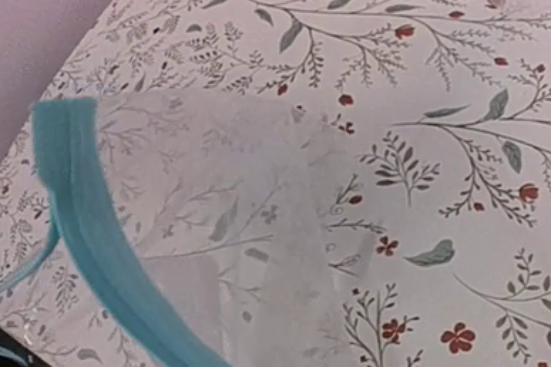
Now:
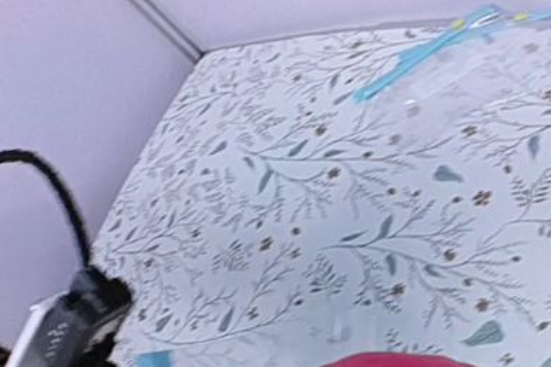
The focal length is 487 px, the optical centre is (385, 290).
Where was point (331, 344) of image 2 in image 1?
[418, 267]
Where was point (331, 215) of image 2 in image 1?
[404, 82]
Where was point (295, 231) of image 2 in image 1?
[344, 99]
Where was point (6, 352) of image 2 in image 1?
out of view
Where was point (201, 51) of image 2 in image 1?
out of view
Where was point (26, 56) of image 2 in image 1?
out of view
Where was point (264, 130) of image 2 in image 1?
out of view
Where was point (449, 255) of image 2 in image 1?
out of view
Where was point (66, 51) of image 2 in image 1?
out of view
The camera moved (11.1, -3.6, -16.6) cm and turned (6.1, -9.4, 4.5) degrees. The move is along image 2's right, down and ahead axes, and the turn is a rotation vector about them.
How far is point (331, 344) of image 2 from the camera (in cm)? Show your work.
Match in image 1: (418, 267)
Lens distortion: small
Corrected for the turn = (418, 267) rotated by (-6.1, 9.4, -4.5) degrees = (500, 313)
Parallax in x = 500 - 331 = 169 px
Pixels from centre = 500 - 385 = 115 px
Depth = (focal length * move right - pixels from centre * move ahead) / parallax = (487 * 11.1 - 115 * (-16.6)) / 169 = (5405.7 - (-1909)) / 169 = 7314.7 / 169 = 43.3 cm
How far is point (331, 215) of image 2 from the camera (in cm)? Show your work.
Match in image 1: (404, 82)
Lens distortion: too large to triangulate
Depth: about 48.7 cm
